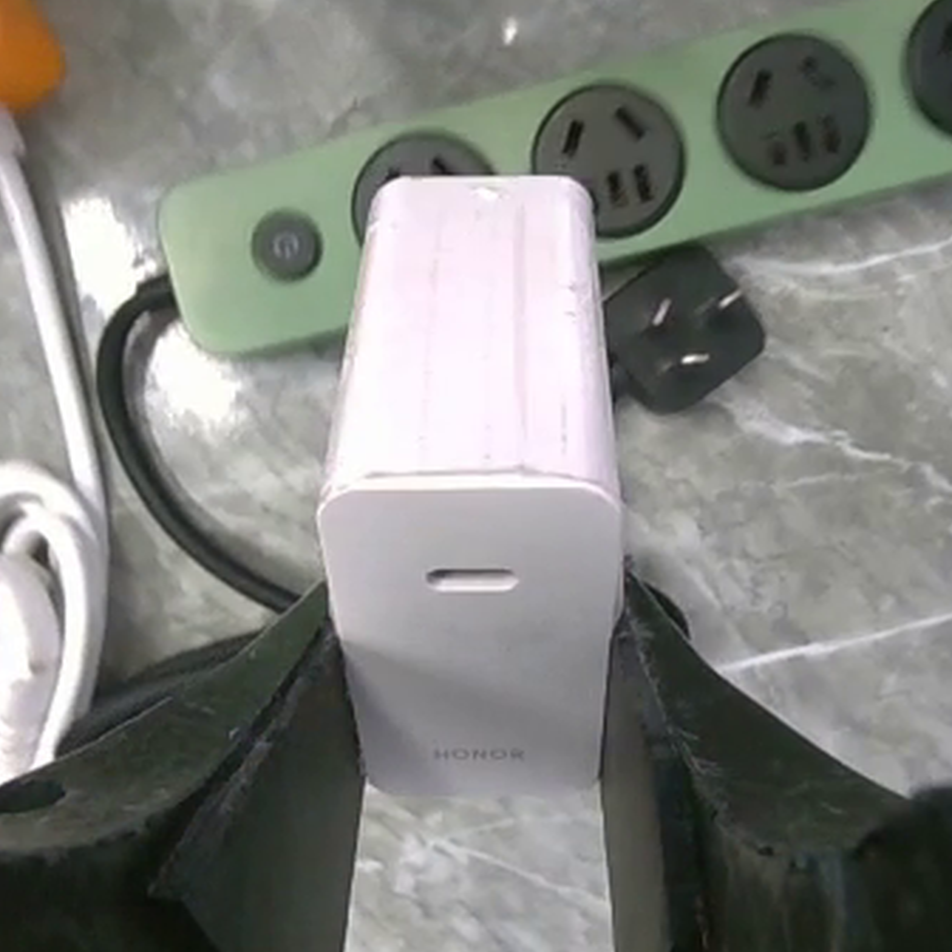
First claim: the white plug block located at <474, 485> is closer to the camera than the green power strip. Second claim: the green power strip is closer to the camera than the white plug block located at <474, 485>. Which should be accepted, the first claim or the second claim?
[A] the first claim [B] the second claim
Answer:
A
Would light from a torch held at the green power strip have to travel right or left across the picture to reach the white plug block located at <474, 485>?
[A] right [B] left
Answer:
A
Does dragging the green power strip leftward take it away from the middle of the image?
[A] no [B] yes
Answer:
B
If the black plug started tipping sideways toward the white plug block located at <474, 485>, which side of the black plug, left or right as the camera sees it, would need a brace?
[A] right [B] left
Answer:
B
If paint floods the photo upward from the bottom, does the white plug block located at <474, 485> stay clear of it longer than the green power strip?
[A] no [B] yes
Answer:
A
